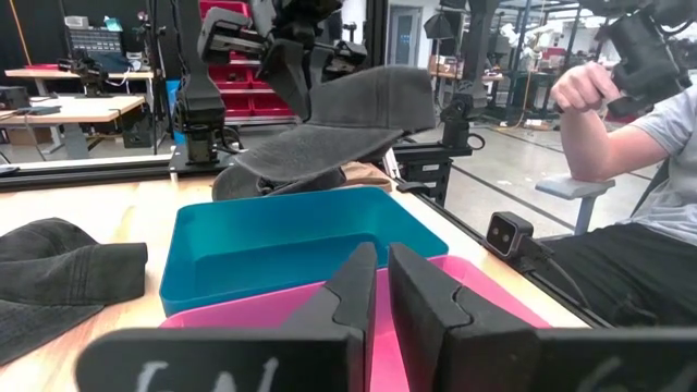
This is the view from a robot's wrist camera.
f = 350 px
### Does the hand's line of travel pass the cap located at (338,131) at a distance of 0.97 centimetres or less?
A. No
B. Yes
A. No

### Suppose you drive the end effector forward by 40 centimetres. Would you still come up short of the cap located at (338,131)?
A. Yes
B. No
B. No

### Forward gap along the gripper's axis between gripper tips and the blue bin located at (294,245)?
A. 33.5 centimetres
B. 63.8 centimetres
A. 33.5 centimetres

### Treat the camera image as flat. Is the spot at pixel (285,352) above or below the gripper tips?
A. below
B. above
A. below

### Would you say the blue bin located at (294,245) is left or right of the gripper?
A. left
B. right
A. left

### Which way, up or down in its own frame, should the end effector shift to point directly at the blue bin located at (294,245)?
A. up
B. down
B. down

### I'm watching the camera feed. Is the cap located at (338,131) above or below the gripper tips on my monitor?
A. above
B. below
A. above

